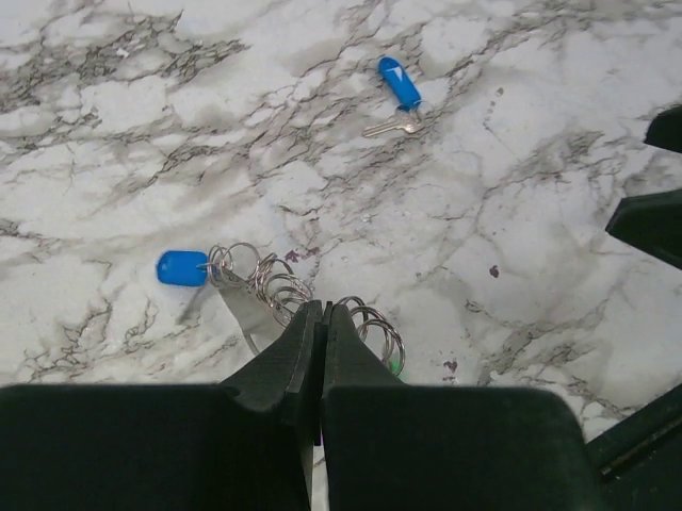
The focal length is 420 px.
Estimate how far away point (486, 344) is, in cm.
30.3
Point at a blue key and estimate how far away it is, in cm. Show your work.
Pixel: (391, 69)
Opposite edges: (383, 56), (414, 107)
Size in the image = √((414 - 383)² + (107 - 56)²) = 60 px
Real size ≈ 5.0 cm
Distance = focal length · real size / size in the image = 420 · 5.0 / 60 = 35.0 cm
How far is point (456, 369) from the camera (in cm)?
29.5
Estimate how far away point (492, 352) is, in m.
0.302
